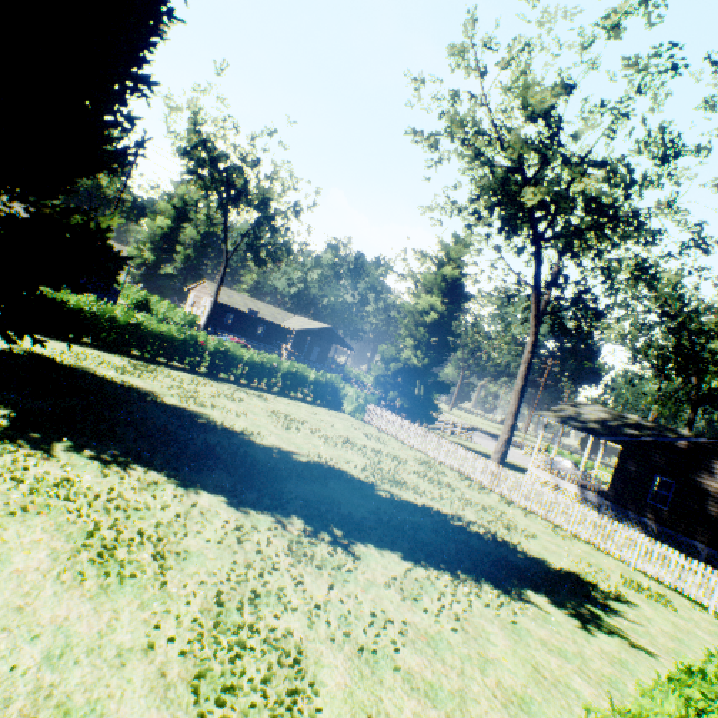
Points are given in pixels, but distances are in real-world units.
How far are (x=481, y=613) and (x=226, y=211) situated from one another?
43.1m

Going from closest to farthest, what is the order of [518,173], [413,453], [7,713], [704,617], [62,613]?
[7,713], [62,613], [704,617], [518,173], [413,453]

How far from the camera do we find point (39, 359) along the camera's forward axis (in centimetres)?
1643

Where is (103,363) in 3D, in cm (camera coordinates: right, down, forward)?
(-1082, 12, 1941)

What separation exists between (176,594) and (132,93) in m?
16.3

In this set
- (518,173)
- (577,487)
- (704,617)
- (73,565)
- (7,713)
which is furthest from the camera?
(577,487)

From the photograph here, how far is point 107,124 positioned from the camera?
45.5 feet

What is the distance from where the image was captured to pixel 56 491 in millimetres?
8029

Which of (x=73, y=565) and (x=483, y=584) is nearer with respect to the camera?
(x=73, y=565)

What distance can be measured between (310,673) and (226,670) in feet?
3.79

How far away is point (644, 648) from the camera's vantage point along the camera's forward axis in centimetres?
1081

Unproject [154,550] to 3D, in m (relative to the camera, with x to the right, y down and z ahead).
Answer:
(-3.25, 3.01, 7.46)

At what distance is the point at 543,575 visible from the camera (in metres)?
13.0

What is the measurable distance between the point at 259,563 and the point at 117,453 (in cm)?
477

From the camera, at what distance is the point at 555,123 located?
1946cm

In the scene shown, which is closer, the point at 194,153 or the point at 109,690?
the point at 109,690

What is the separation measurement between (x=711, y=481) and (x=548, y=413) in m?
9.61

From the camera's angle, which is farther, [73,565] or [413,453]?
[413,453]

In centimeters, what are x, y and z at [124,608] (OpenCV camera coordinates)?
(-297, 315, 600)

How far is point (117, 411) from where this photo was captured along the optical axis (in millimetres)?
13664

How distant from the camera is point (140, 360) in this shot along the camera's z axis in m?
23.4

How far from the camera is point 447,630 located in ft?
27.6

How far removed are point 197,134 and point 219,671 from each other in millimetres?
42928
